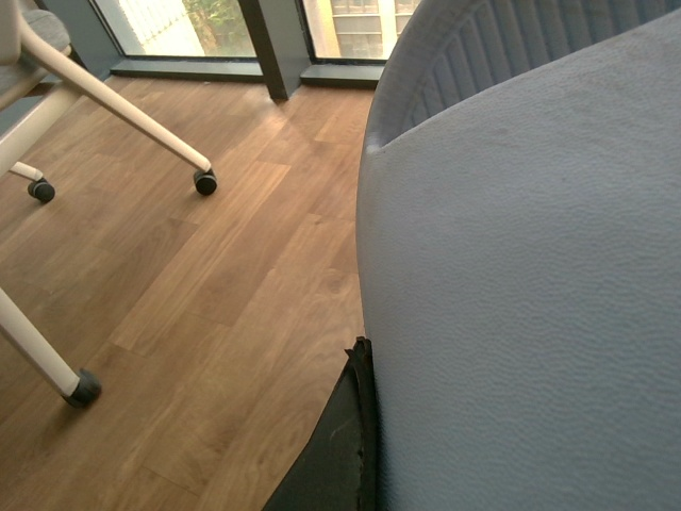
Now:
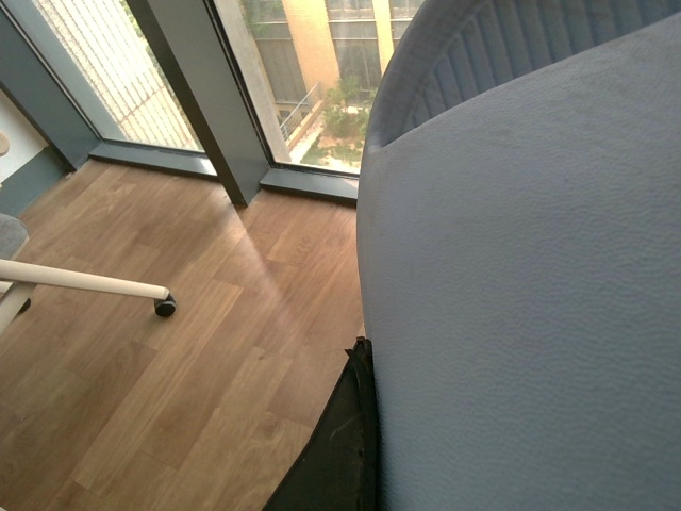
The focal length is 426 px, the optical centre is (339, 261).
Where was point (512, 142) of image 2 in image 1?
on the gripper
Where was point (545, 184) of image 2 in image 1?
moved
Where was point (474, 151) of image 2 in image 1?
on the gripper
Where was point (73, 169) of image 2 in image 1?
hidden
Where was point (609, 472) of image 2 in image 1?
on the gripper
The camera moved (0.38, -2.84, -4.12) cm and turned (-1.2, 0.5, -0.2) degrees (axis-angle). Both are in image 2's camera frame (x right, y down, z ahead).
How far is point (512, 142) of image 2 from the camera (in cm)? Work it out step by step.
In image 1: it moves with the camera, so can't triangulate
Depth by eye ≈ 6.7 cm
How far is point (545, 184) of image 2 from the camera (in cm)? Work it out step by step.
In image 1: it moved, so can't triangulate
Depth by eye ≈ 6.3 cm
